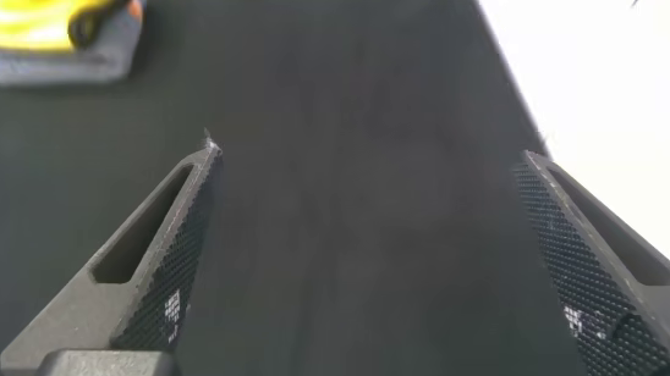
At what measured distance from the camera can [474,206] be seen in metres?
0.36

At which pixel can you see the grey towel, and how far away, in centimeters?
(67,65), 42.8 centimeters

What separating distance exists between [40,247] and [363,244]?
10.20 inches

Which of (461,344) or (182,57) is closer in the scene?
(461,344)

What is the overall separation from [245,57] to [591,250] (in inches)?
18.51

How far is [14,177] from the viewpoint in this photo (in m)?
0.36

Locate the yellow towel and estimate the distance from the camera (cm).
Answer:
[25, 1], 38.2 cm

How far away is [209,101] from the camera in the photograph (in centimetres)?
43.5

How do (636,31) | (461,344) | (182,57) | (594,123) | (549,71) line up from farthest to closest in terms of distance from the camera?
(182,57) → (549,71) → (594,123) → (636,31) → (461,344)

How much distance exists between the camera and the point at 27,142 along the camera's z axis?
388mm

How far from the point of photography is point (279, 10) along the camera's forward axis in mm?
563

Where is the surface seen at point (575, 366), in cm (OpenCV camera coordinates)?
(16.8, 12.5, 27.5)

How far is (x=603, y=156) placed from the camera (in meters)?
0.34

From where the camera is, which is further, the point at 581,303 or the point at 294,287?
the point at 294,287

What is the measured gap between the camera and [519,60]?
481 mm

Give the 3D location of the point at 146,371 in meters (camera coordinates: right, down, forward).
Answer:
(-0.030, 0.029, 0.063)

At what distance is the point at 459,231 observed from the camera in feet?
1.12

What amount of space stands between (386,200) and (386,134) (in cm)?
8.6

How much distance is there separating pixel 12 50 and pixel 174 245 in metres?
0.46
